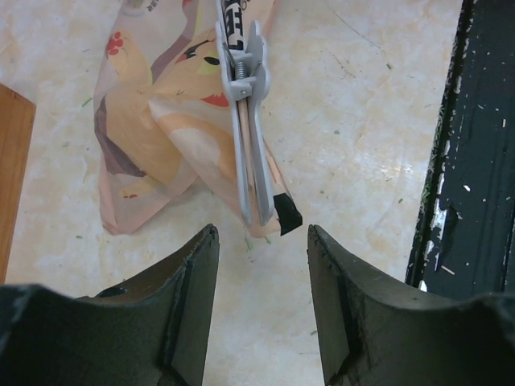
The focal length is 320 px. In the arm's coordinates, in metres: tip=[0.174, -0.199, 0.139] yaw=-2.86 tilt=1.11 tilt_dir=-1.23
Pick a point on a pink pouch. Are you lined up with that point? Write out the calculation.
Pink pouch: at (163, 130)
Where the gripper would land if lowered straight down: (284, 249)
Error right in the image ≈ -0.063 m
Error up in the image ≈ 0.065 m
Image right, in the arm's axes = (cos(yaw), sin(yaw)) = (cos(-2.86), sin(-2.86)) = (-0.961, -0.278)
Image up, in the arm's axes = (-sin(yaw), cos(yaw)) = (0.278, -0.961)
Move = error right × image right + error up × image up = -0.063 × (-0.961, -0.278) + 0.065 × (0.278, -0.961) = (0.079, -0.045) m
New position = tip + move = (0.174, -0.199) + (0.079, -0.045) = (0.253, -0.244) m
Length of the move = √(0.079² + (-0.045)²) = 0.091 m
Lined up (within 0.02 m)? 0.091 ≥ 0.02, so no
